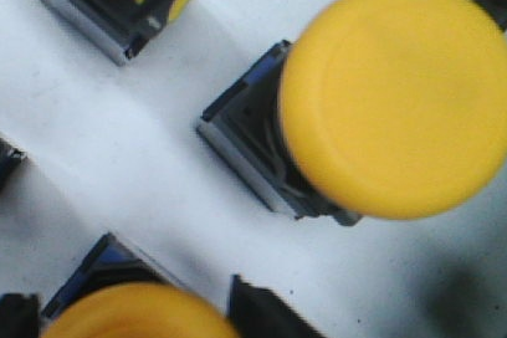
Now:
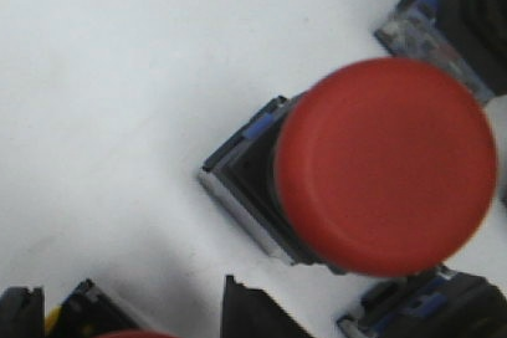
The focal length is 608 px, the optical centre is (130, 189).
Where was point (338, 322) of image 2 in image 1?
[197, 128]
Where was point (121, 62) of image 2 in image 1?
out of view
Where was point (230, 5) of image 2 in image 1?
out of view
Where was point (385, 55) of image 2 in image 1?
out of view
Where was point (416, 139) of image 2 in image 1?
out of view
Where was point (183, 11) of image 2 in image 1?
out of view
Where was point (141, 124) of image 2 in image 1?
out of view
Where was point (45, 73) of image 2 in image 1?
out of view
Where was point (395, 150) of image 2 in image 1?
out of view
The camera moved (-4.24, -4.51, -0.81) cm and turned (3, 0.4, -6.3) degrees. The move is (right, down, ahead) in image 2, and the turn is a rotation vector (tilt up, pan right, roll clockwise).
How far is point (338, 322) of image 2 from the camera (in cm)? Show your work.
Same point in image 1: (197, 128)
Lens distortion: small
With the camera's turn undone = (197, 128) rotated by (-3, -0.4, 6.3) degrees = (197, 167)
Shift in y = 167 - 322 = -155 px
Pixels from centre = 167 - 189 = -22 px
Depth = (focal length * move down - pixels from centre * move ahead) / shift = (608 * (-4.51) - (-22) * (-0.81)) / (-155) = (-2742.08 - 17.82) / (-155) = -2759.9 / (-155) = 17.8 cm
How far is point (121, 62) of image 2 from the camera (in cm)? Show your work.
Same point in image 1: out of view, so can't triangulate
Depth by eye: about 17.9 cm
